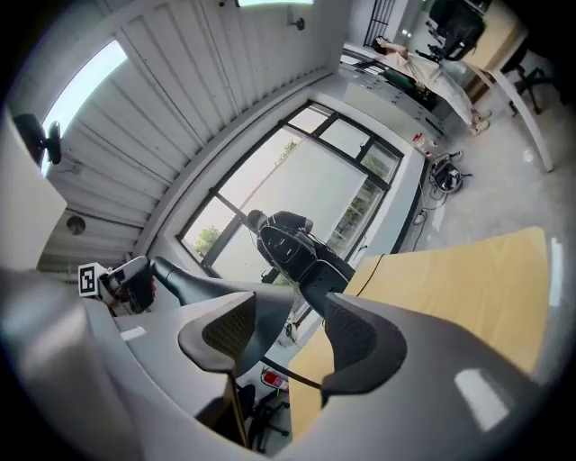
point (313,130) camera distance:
2.1 meters.
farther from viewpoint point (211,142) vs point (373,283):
Point (211,142).
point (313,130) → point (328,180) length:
1.1 meters.
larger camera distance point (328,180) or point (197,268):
Point (328,180).
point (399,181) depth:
1.6 meters.
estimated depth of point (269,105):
1.8 meters.
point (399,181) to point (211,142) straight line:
2.8 meters.
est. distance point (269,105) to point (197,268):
2.7 meters.
